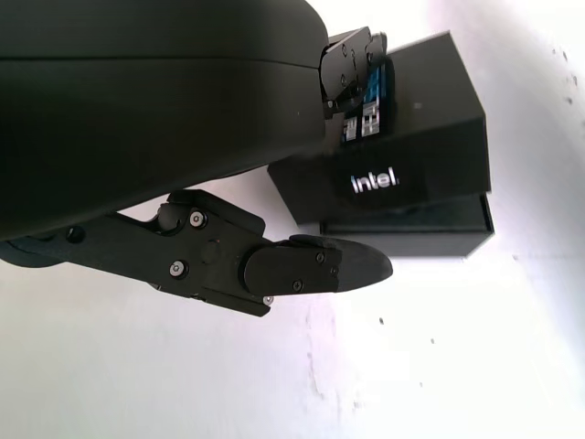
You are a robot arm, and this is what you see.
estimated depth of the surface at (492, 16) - 10in
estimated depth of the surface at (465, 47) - 9in
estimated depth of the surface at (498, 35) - 9in
